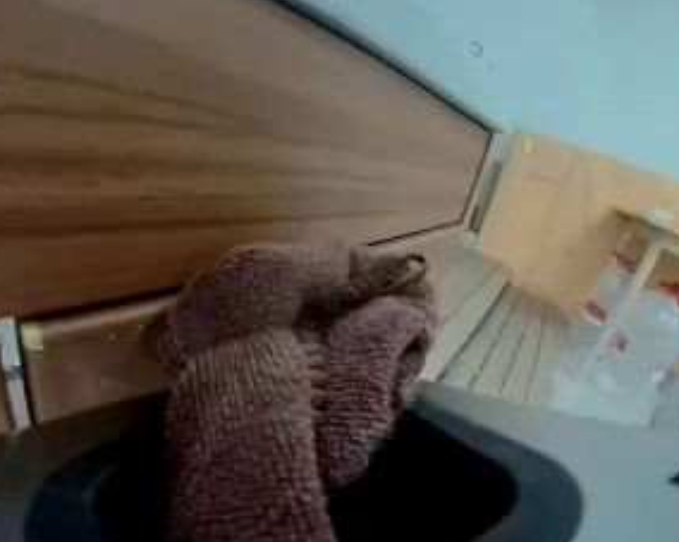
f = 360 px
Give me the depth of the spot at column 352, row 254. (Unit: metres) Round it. 0.11
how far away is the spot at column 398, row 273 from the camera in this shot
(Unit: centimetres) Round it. 11
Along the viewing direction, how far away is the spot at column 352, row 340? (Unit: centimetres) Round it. 9
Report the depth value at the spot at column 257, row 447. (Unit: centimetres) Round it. 7
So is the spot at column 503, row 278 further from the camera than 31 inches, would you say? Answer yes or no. yes
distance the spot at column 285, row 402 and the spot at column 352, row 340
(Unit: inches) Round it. 1
